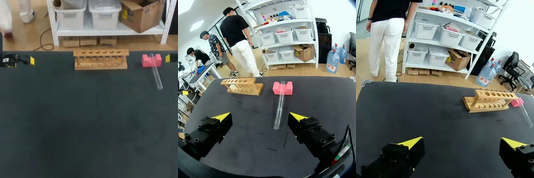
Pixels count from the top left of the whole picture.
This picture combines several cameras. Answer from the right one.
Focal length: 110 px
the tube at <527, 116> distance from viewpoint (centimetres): 47.9
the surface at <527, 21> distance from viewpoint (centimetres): 150.2
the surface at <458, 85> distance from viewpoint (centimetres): 176.9
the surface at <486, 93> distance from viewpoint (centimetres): 36.1
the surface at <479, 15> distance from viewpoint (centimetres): 116.1
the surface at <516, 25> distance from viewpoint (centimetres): 163.2
